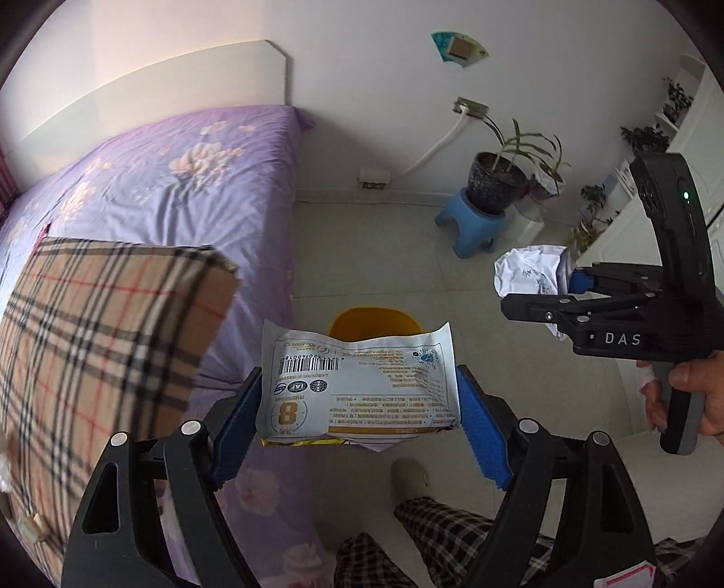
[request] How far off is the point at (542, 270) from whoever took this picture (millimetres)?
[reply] 160
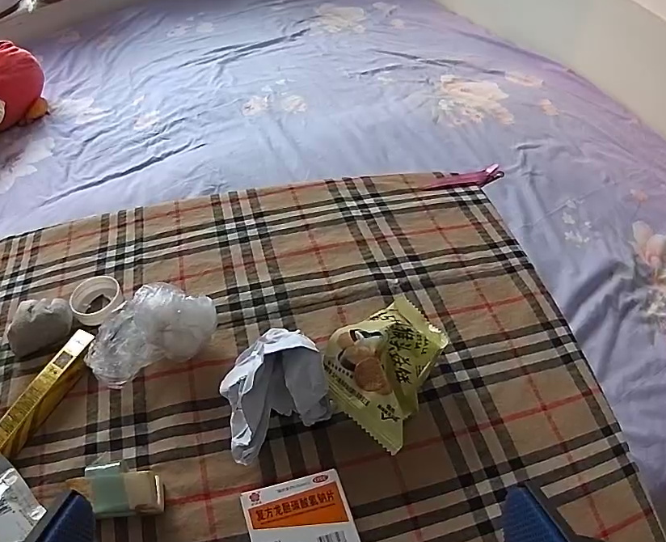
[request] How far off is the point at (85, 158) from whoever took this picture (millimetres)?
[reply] 911
